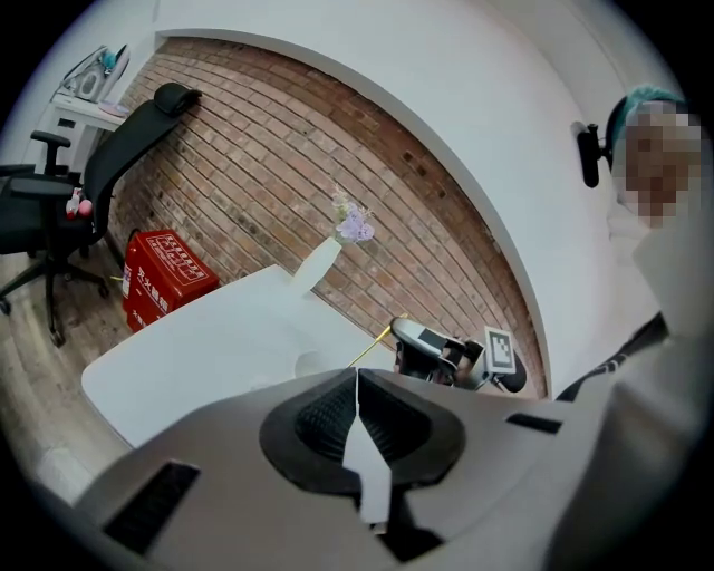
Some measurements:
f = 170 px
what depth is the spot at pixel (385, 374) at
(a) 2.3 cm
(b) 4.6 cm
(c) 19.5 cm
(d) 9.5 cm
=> d
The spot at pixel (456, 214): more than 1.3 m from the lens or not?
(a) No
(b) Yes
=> a
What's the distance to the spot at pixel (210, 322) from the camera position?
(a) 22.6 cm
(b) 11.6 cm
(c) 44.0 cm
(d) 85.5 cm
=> a
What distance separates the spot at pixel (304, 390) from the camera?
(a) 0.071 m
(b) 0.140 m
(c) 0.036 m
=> a
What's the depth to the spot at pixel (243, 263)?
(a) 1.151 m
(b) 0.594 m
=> b
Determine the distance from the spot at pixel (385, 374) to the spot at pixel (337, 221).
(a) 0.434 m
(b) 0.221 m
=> a
